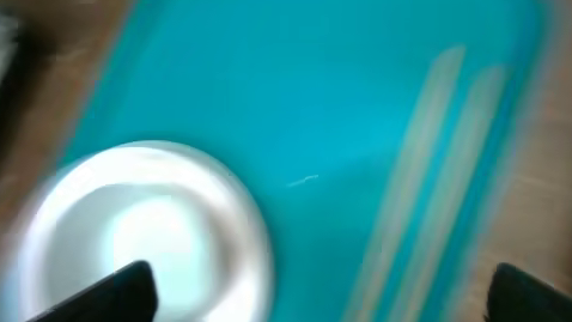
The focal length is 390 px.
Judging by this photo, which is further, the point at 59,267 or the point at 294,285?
the point at 59,267

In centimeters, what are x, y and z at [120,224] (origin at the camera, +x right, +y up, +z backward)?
(-12.5, -4.8, -31.0)

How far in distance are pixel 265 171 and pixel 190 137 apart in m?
0.066

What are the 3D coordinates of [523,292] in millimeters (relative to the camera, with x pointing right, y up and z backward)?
(49, -27, -77)

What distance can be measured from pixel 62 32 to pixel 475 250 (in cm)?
37.7

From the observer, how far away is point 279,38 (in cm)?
29.9

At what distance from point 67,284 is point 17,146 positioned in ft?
0.425

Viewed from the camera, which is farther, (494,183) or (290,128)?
(290,128)

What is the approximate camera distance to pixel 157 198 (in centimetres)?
30.6

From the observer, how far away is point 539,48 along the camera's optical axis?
25.3 cm

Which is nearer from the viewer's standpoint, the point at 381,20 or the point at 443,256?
the point at 443,256

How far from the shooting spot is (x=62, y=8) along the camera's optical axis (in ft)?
1.153

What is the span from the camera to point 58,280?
0.999 feet

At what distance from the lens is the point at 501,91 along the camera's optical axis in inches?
10.06

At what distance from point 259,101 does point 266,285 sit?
135 mm

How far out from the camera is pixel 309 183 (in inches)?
11.14

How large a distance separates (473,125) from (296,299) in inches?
6.85

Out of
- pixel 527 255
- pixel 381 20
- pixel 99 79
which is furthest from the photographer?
pixel 99 79

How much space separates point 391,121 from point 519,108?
0.088m

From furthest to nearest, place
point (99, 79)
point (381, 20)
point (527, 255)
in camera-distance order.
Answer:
point (99, 79)
point (381, 20)
point (527, 255)

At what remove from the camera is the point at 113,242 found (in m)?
0.311

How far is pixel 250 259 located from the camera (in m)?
0.284

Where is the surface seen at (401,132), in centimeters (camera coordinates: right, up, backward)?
(8.3, 2.0, -27.0)
